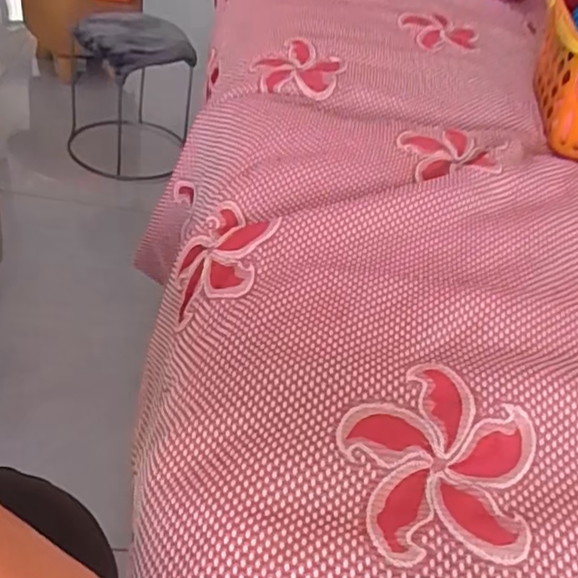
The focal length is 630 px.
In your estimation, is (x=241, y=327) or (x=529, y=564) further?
(x=241, y=327)

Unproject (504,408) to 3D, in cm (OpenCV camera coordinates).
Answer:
(14.6, 8.3, 43.0)

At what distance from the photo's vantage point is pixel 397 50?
1019 mm

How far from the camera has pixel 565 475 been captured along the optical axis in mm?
401

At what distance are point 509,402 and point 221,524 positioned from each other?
215 mm

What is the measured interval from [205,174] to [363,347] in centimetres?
46.4

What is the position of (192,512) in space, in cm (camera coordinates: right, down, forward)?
(-6.1, 14.2, 37.5)

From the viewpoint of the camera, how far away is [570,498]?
1.272ft

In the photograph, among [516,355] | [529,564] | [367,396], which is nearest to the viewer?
[529,564]

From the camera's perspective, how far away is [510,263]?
0.58 meters

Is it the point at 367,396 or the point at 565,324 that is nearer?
the point at 367,396

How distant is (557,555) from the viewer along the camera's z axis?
0.35 metres

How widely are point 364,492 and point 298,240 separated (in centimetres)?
26.0

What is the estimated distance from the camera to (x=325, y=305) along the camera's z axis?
0.51 m

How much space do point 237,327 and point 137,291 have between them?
2.625 ft

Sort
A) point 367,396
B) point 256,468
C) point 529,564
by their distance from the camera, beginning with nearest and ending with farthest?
point 529,564
point 256,468
point 367,396

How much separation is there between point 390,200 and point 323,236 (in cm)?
8.7

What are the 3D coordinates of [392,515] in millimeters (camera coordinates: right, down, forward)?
(63, 139, 368)

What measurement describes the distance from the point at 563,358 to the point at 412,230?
183 millimetres

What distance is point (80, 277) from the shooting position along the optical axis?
1.35m

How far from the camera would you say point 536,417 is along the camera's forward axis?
1.424 ft

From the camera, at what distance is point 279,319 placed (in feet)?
1.64

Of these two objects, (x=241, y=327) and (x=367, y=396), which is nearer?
(x=367, y=396)
